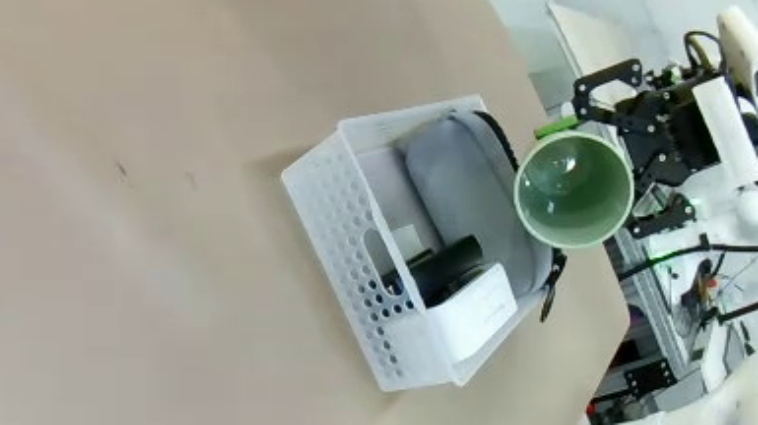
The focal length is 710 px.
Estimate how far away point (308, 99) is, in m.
0.608
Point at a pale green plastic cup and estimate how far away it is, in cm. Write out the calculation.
Position in the image: (573, 185)
Edge pixels: (573, 132), (573, 246)
Span in pixels = 246 - 132 = 114 px
Physical span: about 8.7 cm
Depth = focal length * physical span / span in pixels = 710 * 8.7 / 114 = 54.2 cm
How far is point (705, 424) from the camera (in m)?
0.976
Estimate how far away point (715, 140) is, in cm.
42.4
